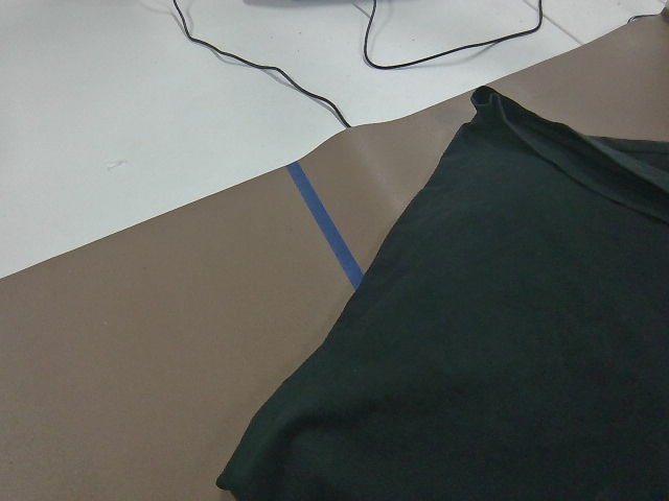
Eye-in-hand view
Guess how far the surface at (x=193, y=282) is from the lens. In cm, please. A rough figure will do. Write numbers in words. thirty-three centimetres
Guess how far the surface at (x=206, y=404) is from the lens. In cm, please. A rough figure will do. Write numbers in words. twenty-eight centimetres
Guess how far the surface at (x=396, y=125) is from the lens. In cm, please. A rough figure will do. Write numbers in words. thirty-nine centimetres
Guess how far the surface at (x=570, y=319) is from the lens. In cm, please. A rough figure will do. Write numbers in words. twenty-eight centimetres
